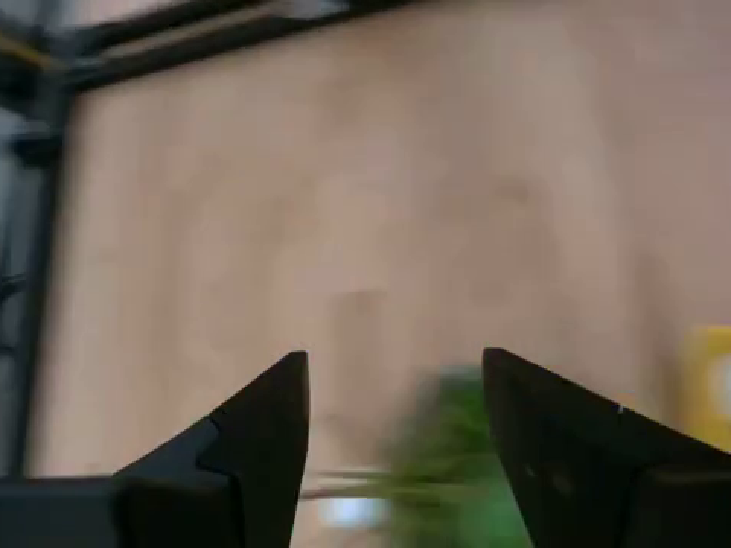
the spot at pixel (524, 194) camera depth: 41.0 cm
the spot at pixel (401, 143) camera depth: 45.3 cm
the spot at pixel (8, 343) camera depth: 49.1 cm
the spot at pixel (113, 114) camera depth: 55.8 cm
